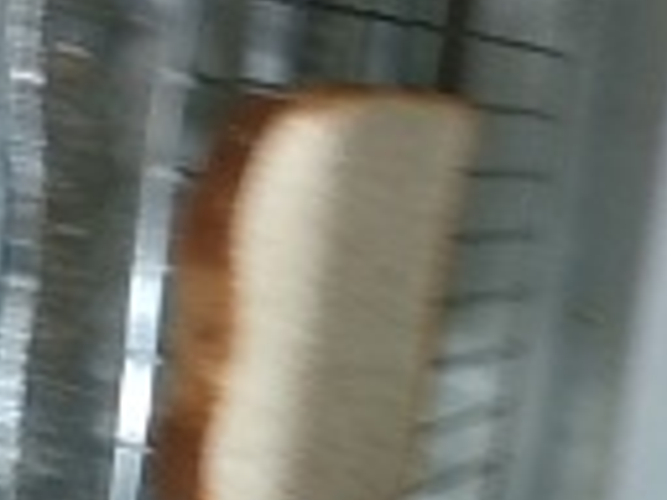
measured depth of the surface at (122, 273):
15.9 inches
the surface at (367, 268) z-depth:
13.9 inches
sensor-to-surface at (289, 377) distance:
13.0 inches
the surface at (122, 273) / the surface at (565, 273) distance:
6.7 inches
